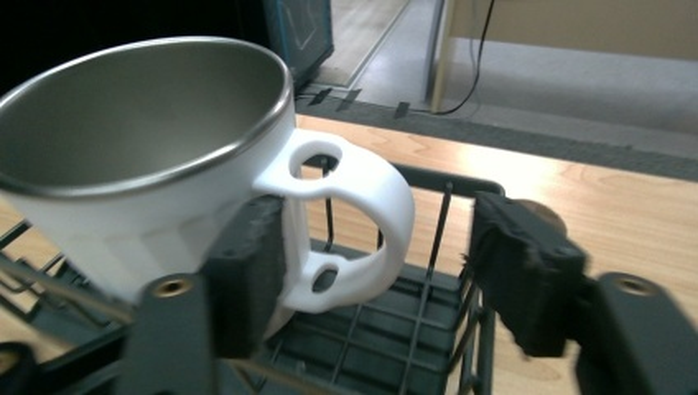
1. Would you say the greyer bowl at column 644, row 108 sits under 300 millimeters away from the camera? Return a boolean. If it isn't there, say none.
none
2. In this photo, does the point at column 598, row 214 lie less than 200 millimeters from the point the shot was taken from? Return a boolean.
False
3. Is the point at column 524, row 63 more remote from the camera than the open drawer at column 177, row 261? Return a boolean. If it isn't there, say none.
none
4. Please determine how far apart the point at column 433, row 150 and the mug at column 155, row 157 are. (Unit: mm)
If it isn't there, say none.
238
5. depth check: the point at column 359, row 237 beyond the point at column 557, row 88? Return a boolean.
False
